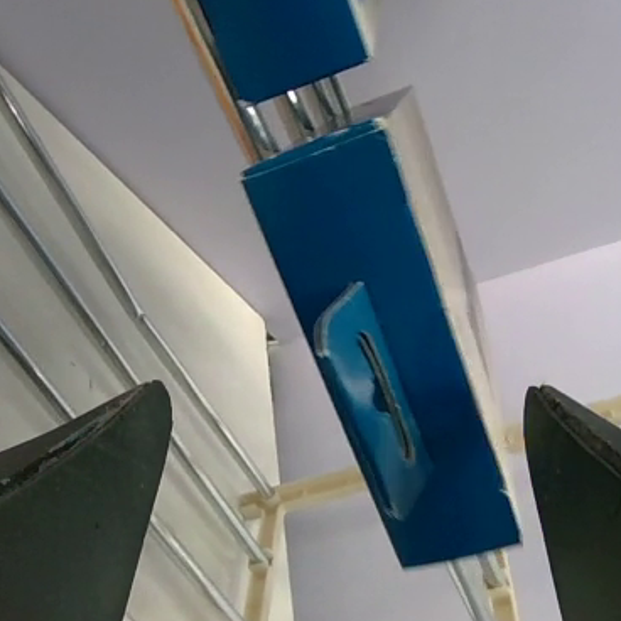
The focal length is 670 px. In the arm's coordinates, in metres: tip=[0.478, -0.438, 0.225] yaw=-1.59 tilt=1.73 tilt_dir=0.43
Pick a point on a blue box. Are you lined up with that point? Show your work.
Blue box: pixel (350, 206)
Where the gripper would land, going straight down: (348, 396)
Gap right in the image: about -0.038 m
Gap up in the image: about 0.009 m
Image right, in the arm's axes = (cos(yaw), sin(yaw)) = (cos(-1.59), sin(-1.59)) = (-0.019, -1.000)
Image up, in the arm's axes = (-sin(yaw), cos(yaw)) = (1.000, -0.019)
Move = gap right * image right + gap up * image up = -0.038 * (-0.019, -1.000) + 0.009 * (1.000, -0.019) = (0.010, 0.038) m
Goal = tip + move = (0.478, -0.438) + (0.010, 0.038) = (0.488, -0.400) m
Distance to move = sqrt(0.010^2 + 0.038^2) = 0.039 m
Lined up (within 0.02 m)? 0.039 >= 0.02, so no
